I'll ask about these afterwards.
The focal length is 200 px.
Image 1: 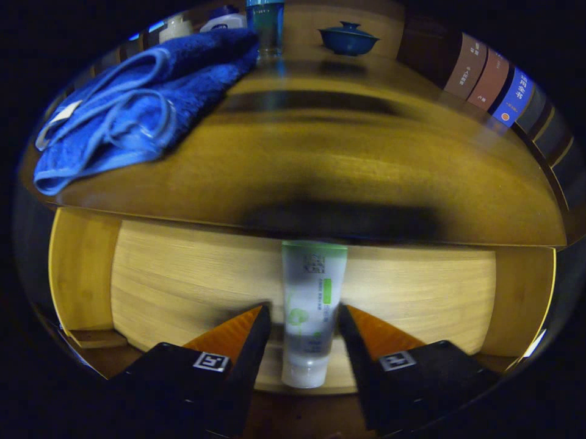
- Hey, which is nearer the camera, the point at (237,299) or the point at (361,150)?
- the point at (361,150)
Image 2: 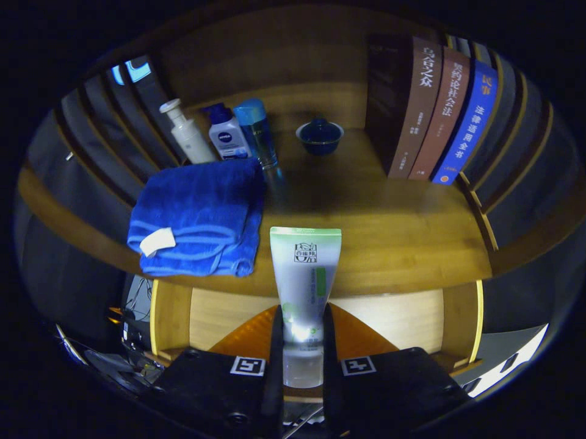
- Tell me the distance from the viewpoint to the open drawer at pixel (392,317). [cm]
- roughly 26.5 cm
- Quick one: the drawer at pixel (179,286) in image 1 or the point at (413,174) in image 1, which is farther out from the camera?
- the drawer at pixel (179,286) in image 1
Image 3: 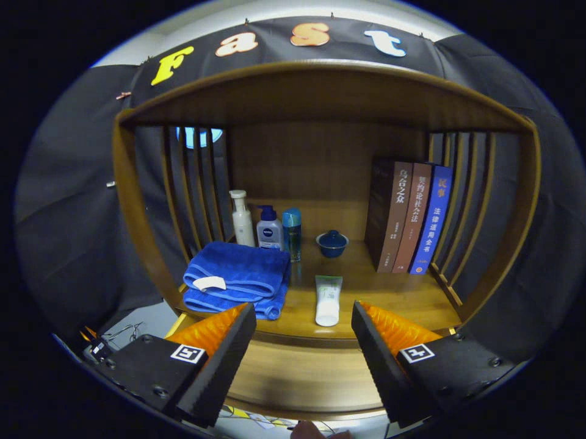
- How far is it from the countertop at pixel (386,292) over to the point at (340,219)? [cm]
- roughly 26.2 cm
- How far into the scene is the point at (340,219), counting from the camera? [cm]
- roughly 52.5 cm
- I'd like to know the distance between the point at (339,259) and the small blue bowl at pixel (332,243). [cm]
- roughly 5.2 cm
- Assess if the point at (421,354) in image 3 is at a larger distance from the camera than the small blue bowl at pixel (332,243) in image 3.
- no
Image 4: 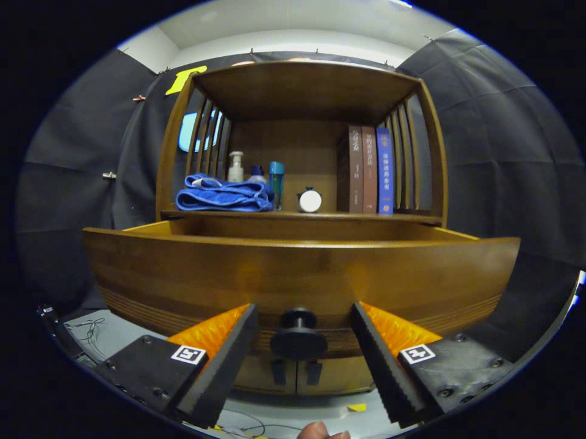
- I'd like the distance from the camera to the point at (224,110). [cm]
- roughly 52.6 cm
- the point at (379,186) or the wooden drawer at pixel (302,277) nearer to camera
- the wooden drawer at pixel (302,277)
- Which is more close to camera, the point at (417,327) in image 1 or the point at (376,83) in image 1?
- the point at (376,83) in image 1
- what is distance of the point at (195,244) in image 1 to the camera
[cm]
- roughly 16.9 cm
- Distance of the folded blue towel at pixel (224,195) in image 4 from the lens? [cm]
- roughly 33.5 cm
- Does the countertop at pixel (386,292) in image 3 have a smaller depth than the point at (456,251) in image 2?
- no
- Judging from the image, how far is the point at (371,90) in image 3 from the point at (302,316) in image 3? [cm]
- roughly 38.7 cm
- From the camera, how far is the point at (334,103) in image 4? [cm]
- roughly 48.7 cm
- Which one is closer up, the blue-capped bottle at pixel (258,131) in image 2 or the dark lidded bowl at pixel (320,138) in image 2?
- the blue-capped bottle
